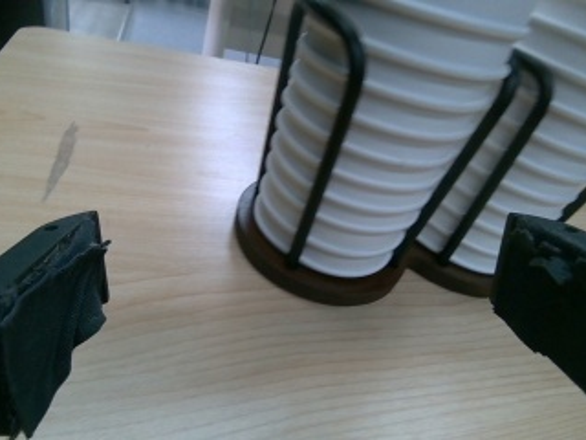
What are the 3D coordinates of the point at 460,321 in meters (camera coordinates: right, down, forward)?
(0.095, 0.058, 0.236)

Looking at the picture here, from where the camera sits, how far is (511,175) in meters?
0.22

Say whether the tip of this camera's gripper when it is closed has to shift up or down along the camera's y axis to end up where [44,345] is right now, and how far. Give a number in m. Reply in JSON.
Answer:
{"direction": "down", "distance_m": 0.020}

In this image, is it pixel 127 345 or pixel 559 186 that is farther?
pixel 559 186

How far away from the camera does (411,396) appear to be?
18.6 centimetres

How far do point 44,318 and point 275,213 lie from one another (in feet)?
0.49

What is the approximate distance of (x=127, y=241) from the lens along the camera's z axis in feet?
0.68

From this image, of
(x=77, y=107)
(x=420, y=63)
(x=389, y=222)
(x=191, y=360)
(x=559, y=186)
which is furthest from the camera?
(x=77, y=107)

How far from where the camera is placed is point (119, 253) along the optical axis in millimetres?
197

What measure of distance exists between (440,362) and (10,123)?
304 millimetres

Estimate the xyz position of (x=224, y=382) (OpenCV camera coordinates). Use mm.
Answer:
(-29, 67, 163)

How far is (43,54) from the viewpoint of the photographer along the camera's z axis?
351 mm

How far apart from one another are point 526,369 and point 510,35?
0.557 feet

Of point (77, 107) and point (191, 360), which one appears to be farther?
point (77, 107)

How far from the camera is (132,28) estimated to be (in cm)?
242.8

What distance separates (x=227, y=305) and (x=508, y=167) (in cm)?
15.8

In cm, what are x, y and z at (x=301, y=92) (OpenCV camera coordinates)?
(0.3, -5.6, 17.5)

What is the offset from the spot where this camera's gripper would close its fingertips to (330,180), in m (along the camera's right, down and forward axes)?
(0.016, -0.019, 0.067)

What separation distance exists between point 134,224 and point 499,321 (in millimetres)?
220

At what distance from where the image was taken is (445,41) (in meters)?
0.14

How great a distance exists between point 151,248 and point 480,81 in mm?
169

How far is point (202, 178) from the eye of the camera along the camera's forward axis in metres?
0.27

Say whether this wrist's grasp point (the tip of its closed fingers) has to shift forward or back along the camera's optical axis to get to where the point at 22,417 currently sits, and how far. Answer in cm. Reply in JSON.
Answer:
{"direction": "back", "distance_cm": 5.2}

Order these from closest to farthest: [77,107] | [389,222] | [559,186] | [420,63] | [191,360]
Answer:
1. [420,63]
2. [191,360]
3. [389,222]
4. [559,186]
5. [77,107]

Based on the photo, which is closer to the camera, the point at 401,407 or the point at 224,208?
the point at 401,407

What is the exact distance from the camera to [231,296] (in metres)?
0.20

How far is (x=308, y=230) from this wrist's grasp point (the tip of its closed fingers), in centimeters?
8.1
